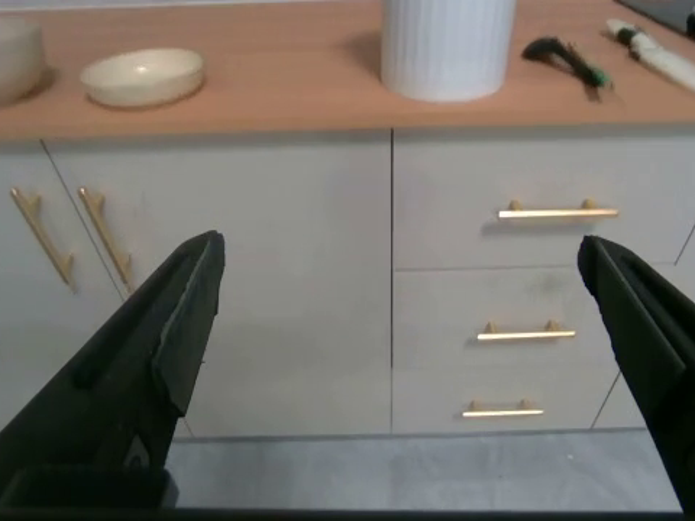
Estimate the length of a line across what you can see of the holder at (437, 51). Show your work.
Physical size ≈ 13.4 cm
Edges: (381, 51), (508, 51)
Size in the image = 508 − 381 = 127 px
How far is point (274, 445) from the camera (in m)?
1.02
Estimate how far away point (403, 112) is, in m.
0.48
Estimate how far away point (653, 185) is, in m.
0.56
